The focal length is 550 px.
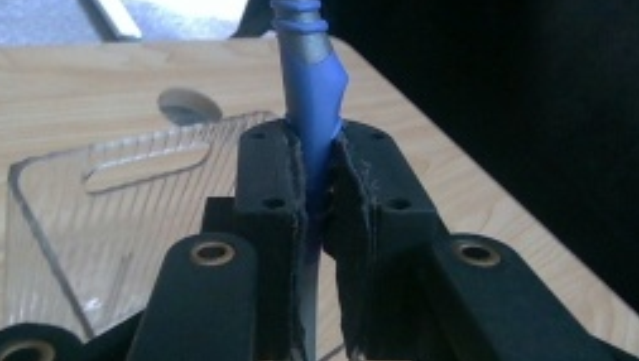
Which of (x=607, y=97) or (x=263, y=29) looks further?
(x=263, y=29)

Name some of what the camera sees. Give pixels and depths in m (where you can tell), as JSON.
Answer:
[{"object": "blue handle", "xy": [306, 89], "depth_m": 0.098}, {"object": "ribbed clear box", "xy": [102, 215]}]

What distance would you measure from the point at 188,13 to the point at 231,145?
5.382 ft

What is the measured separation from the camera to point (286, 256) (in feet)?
0.27

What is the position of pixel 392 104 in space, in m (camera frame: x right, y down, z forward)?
(0.070, -0.075, 0.550)

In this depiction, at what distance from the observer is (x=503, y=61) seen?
51.66 inches

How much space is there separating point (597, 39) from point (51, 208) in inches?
49.13

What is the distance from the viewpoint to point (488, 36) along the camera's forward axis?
4.348 feet

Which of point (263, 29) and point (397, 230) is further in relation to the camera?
point (263, 29)

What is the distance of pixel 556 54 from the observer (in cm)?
123.8

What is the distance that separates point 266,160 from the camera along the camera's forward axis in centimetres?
9.3

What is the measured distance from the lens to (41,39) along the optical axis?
4.295 ft

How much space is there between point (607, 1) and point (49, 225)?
1256mm

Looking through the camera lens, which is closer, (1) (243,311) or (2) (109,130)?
(1) (243,311)

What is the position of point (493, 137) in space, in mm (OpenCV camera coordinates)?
(411, -105, 1361)

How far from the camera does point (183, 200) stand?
22.6 cm

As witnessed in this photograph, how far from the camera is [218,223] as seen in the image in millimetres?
86

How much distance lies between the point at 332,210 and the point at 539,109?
4.217 ft
